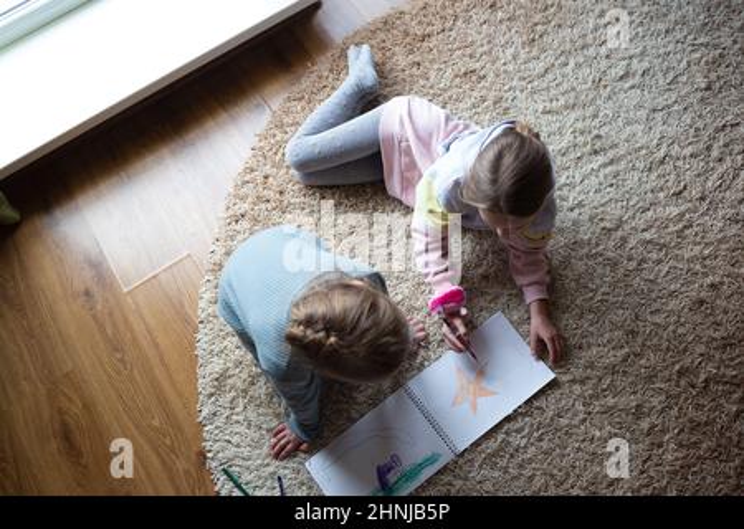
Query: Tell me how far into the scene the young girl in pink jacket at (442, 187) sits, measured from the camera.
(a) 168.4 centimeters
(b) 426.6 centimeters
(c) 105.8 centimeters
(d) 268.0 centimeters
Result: a
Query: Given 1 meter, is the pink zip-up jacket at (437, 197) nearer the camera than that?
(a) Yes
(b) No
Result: b
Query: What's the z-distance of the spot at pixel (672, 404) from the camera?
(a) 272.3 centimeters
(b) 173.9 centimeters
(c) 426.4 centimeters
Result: b
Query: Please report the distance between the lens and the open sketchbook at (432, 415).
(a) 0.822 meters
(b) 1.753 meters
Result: b
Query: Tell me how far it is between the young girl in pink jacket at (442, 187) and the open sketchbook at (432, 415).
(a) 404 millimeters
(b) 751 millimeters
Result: a
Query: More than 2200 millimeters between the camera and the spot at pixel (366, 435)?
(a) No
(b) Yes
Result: a
